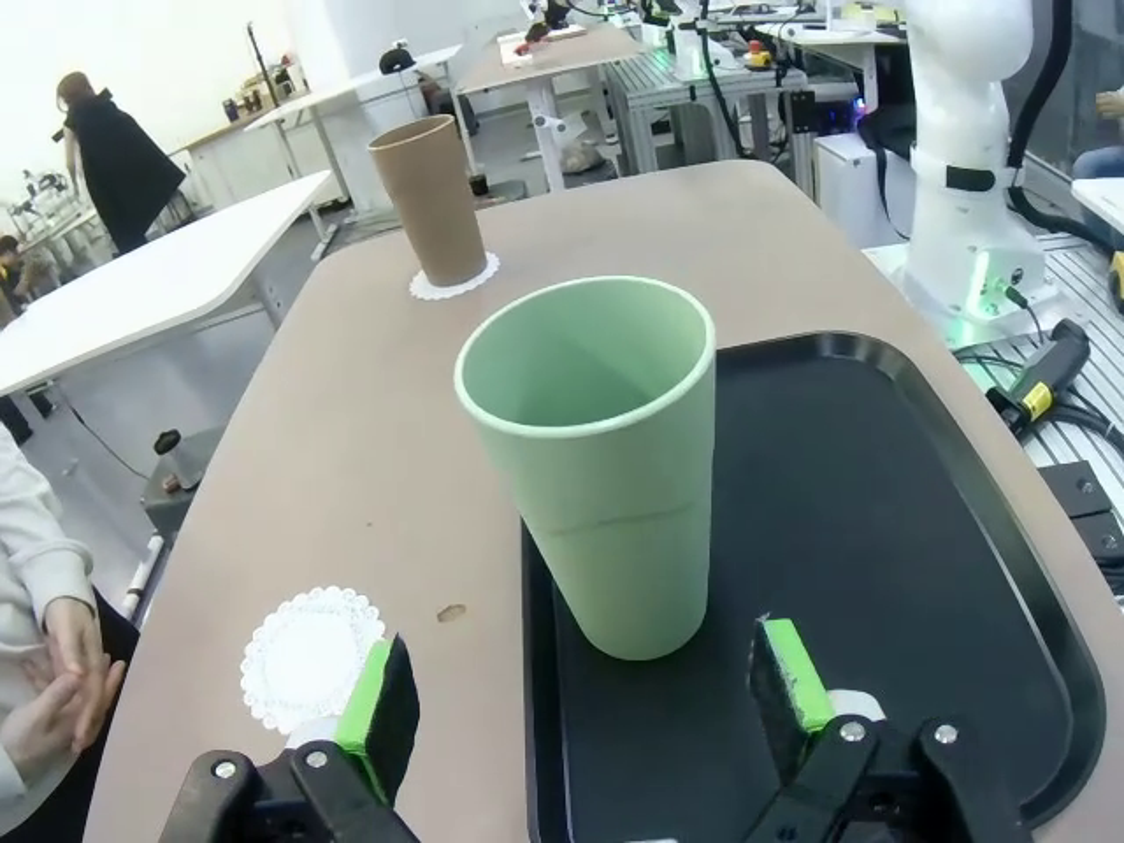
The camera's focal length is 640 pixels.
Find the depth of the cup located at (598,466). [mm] About 184 mm.
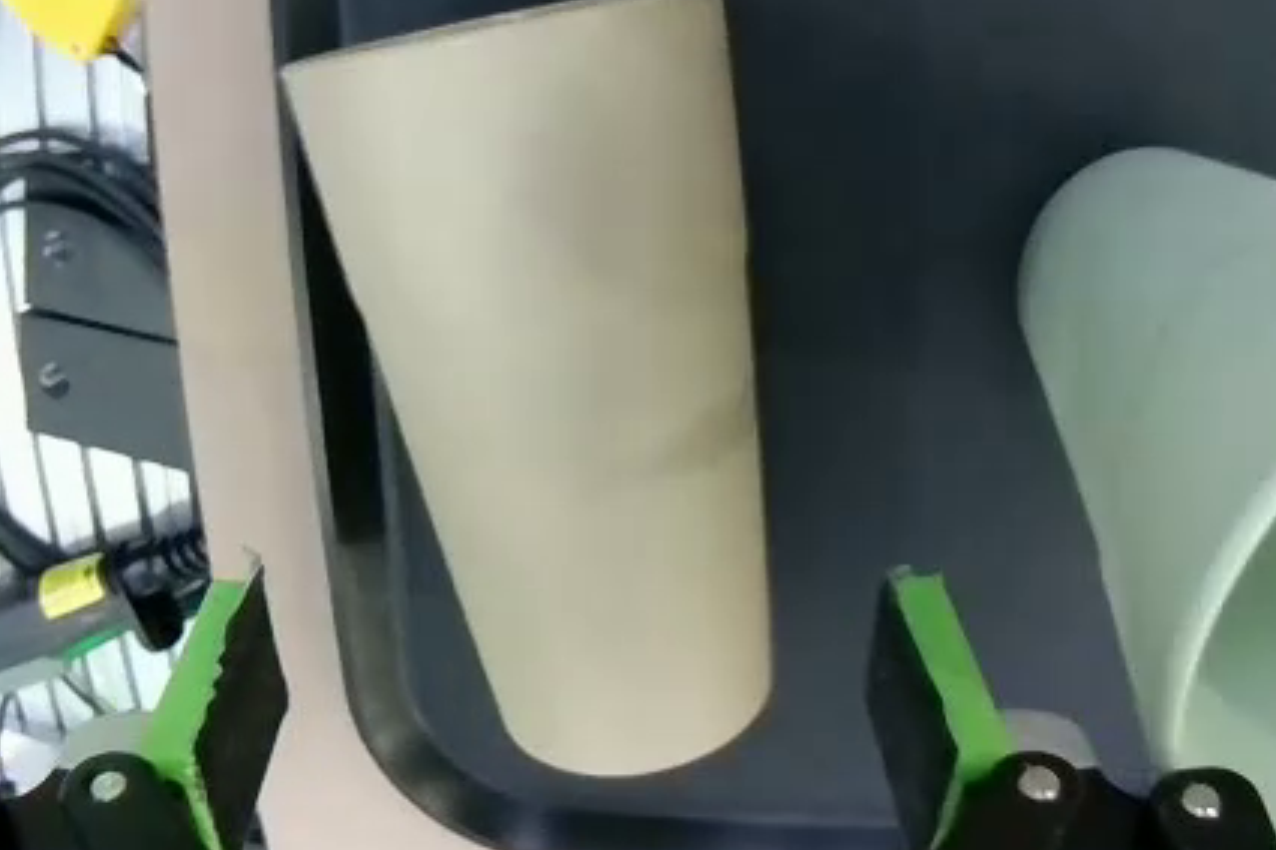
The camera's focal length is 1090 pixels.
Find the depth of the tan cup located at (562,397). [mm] About 188 mm.
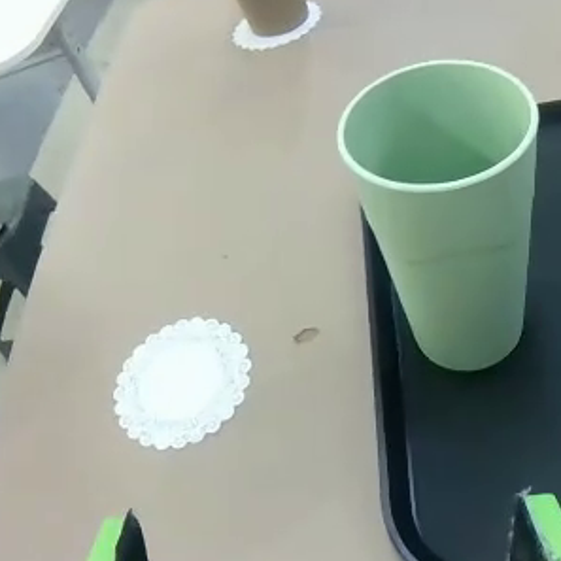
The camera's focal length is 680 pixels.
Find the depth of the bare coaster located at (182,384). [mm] About 438 mm.
